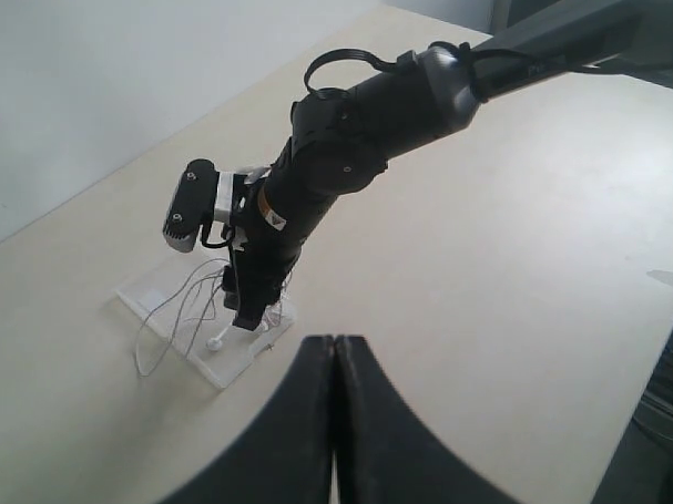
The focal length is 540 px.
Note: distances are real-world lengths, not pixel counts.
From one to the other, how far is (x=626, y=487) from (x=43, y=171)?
120.7 centimetres

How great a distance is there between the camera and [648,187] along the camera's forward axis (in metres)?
0.71

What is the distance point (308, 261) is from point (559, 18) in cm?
39.9

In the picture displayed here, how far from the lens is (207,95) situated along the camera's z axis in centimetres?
85.1

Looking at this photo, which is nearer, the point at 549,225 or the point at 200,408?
the point at 200,408

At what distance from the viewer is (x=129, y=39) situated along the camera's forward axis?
697mm

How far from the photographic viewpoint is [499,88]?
355 mm

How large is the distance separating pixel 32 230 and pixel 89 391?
27.0cm

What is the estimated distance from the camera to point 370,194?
2.394 ft

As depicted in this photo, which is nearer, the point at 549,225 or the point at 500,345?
the point at 500,345

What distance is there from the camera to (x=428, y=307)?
1.984 ft

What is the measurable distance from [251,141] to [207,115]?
103mm

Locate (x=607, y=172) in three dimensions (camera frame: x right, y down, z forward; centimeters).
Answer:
(36.2, -10.7, 73.6)

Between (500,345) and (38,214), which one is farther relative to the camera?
(38,214)

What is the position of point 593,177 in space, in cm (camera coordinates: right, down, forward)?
(34.2, -9.9, 73.1)

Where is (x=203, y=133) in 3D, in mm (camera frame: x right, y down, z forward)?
(-205, -183, 834)

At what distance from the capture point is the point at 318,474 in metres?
0.07

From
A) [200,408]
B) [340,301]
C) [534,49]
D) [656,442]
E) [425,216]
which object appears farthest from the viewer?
[656,442]

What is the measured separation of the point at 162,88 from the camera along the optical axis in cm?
77.5

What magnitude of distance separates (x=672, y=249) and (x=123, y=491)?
0.63 meters

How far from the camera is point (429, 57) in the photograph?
1.125 feet

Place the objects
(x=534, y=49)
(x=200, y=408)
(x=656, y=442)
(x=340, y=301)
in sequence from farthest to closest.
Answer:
(x=656, y=442)
(x=340, y=301)
(x=200, y=408)
(x=534, y=49)

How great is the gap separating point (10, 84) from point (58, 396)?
0.35 metres
